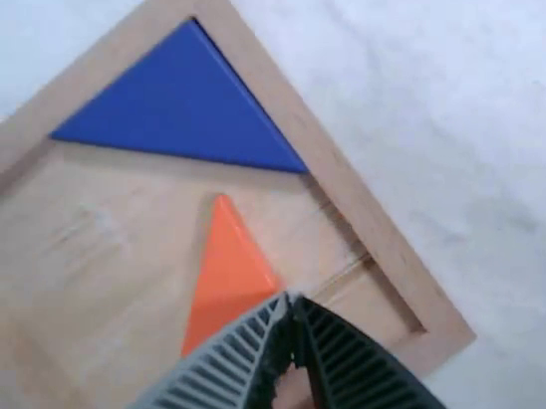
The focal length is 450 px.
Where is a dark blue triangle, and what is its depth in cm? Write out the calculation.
Pixel: (188, 106)
Edge pixels: (178, 155), (197, 22)
Apparent size = √((197 − 178)² + (155 − 22)²) = 134 px
Physical size ≈ 3.5 cm
Depth = focal length × physical size / apparent size = 450 × 3.5 / 134 = 11.8 cm
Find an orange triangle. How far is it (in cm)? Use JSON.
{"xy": [228, 277], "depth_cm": 12.6}
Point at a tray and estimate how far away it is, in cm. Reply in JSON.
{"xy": [349, 202], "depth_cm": 12.4}
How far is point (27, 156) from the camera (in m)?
0.13
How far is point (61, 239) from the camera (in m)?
0.13
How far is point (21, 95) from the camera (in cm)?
12.4
